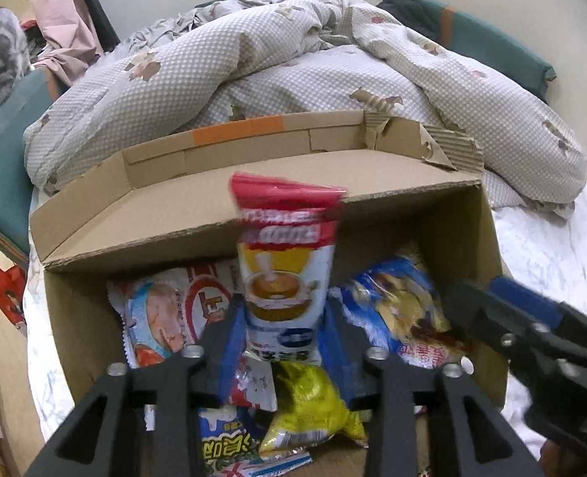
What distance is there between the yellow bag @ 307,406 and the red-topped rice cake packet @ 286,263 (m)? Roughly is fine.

roughly 0.10 m

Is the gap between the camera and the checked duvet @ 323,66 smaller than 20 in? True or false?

true

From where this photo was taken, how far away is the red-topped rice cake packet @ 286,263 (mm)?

roughly 96 mm

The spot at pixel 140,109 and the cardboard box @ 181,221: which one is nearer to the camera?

the cardboard box @ 181,221

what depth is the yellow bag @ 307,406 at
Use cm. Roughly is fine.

roughly 13 cm

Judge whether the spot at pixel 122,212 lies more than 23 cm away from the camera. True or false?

false

